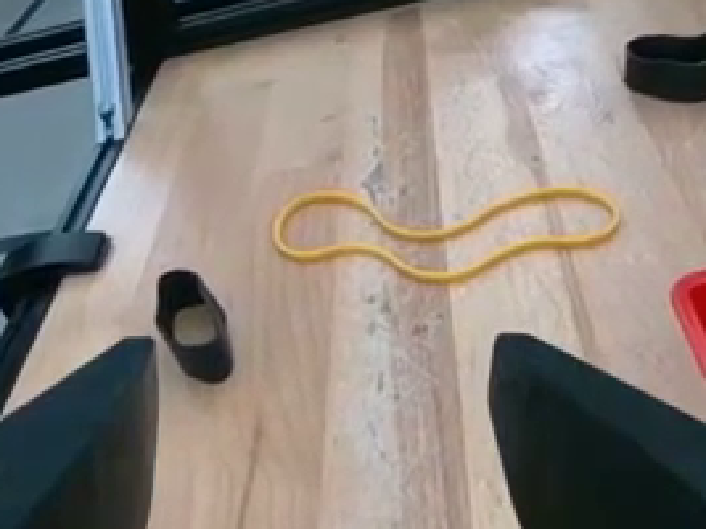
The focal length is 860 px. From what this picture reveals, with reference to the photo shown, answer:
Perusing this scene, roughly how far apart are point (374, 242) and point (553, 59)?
0.166 m

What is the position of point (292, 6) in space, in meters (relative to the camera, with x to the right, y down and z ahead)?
(-0.043, -0.176, 0.577)

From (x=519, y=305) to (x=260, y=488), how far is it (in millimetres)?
117

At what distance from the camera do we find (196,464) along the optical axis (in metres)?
0.301

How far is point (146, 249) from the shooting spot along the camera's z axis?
1.362ft

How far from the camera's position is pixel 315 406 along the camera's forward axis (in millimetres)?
312

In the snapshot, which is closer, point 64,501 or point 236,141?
point 64,501

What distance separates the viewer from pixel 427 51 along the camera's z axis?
0.514 meters

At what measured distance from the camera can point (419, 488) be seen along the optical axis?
0.905ft

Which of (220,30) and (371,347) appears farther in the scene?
(220,30)

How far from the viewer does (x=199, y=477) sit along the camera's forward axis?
297 mm

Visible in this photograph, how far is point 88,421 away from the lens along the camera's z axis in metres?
0.077

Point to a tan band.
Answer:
[450, 231]

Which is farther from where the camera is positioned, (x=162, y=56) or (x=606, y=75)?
(x=162, y=56)

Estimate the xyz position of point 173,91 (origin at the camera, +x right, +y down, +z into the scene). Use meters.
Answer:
(-0.121, -0.116, 0.556)

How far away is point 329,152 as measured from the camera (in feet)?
1.472

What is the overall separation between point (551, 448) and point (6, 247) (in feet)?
7.124
